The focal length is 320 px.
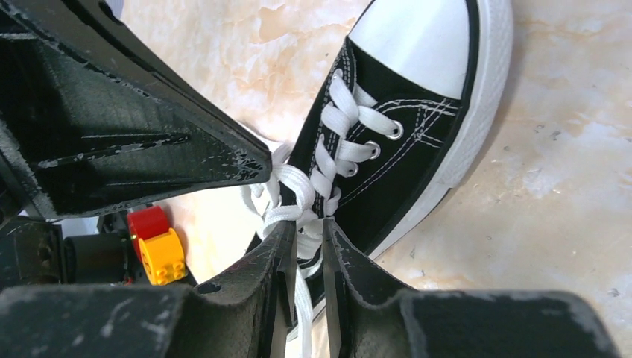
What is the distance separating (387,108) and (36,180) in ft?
0.455

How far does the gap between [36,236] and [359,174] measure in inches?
13.41

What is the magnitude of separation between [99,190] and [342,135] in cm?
10.6

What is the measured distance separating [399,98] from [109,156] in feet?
0.393

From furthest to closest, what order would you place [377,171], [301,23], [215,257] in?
[215,257], [301,23], [377,171]

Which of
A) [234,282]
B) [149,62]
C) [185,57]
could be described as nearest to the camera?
[234,282]

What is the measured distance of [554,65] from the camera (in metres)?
0.141

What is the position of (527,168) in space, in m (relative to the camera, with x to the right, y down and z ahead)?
(0.097, -0.006, 0.146)

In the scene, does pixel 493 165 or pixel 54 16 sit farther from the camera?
pixel 493 165

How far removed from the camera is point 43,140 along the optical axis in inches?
4.26

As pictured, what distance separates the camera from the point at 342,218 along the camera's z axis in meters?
0.180

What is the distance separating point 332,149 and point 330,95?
2.8 centimetres

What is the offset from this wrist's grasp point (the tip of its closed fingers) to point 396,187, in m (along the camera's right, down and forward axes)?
(0.043, -0.017, 0.010)

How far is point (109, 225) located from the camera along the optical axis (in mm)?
428

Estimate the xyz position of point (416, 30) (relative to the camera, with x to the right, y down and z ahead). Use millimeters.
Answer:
(44, -66, 140)

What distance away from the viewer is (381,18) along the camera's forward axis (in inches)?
5.94

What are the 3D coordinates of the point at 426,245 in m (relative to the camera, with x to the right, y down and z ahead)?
(0.060, 0.035, 0.175)

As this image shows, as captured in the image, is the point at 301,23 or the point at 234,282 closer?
the point at 234,282

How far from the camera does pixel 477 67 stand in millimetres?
132

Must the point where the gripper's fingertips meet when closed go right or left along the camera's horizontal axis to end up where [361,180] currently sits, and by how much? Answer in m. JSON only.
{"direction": "right", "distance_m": 0.028}

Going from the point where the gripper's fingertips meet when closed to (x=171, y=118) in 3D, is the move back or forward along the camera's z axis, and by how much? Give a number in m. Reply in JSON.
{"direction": "back", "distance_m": 0.033}

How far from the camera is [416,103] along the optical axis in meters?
0.143

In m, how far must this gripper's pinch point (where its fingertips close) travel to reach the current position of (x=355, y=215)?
0.036

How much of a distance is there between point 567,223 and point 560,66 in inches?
2.68

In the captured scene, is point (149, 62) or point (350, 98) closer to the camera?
point (149, 62)

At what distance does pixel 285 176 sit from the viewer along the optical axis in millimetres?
143

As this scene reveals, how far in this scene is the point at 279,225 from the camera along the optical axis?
0.132 m
